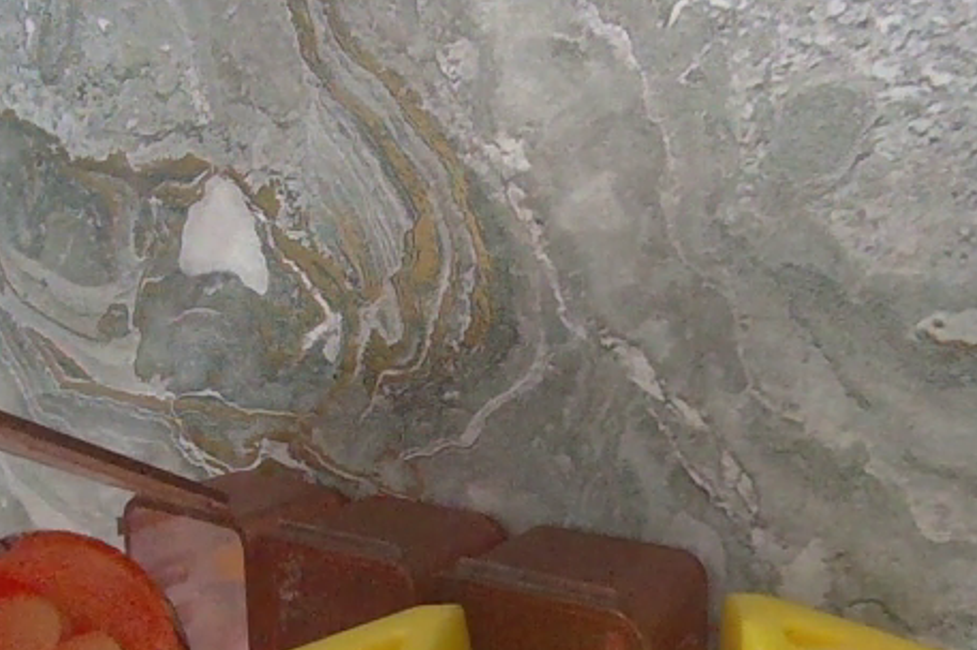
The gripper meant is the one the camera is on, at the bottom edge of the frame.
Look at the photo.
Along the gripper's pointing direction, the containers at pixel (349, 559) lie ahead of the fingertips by 1.0 centimetres.
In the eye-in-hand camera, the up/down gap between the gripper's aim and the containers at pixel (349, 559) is 0.3 centimetres up.
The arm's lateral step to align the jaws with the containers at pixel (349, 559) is 3.0 centimetres left.
